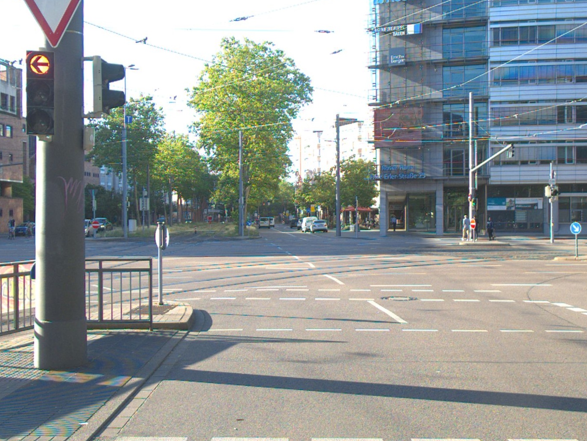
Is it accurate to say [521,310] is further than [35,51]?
Yes

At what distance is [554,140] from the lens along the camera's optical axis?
59263 mm

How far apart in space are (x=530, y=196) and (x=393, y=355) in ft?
187

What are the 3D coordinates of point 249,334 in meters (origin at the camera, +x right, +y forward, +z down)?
(-0.61, 9.75, 1.49)

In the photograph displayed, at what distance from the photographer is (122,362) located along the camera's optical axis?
25.2ft

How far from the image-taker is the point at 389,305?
13115mm

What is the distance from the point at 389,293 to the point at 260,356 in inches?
292

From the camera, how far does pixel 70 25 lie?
7342 millimetres

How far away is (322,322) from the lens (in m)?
10.8

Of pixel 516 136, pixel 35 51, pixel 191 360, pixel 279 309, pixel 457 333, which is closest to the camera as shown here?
pixel 35 51

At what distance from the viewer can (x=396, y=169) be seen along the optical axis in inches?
2470

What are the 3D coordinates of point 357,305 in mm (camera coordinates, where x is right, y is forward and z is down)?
(1196, 13064, 1492)

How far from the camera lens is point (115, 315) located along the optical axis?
10.8m

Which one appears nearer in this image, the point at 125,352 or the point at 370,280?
the point at 125,352

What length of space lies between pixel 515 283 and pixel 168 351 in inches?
441

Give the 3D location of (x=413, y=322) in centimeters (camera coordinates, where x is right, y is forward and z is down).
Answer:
(185, 1085, 149)

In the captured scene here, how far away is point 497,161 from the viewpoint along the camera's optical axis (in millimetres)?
60025

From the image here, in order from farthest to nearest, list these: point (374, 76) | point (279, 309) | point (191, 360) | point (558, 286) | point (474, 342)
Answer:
1. point (374, 76)
2. point (558, 286)
3. point (279, 309)
4. point (474, 342)
5. point (191, 360)

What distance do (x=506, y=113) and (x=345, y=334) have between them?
54.0m

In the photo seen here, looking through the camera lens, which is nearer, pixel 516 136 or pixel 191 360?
pixel 191 360

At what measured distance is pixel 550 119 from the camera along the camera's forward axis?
59128 mm

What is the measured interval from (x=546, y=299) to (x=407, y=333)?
545cm

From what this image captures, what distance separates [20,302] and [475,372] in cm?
579
